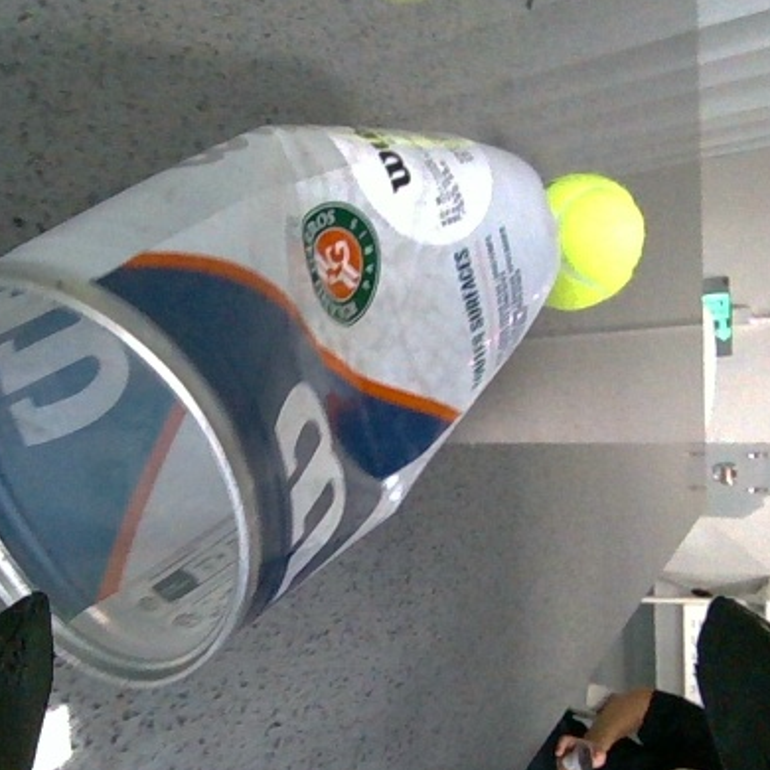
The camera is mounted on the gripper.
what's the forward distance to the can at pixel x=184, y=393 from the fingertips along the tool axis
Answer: 0.024 metres
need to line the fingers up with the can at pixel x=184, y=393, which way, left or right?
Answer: left
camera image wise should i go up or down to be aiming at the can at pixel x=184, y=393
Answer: up
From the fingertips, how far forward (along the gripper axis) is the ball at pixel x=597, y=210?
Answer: 0.308 metres
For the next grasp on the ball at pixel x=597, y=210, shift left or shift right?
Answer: right
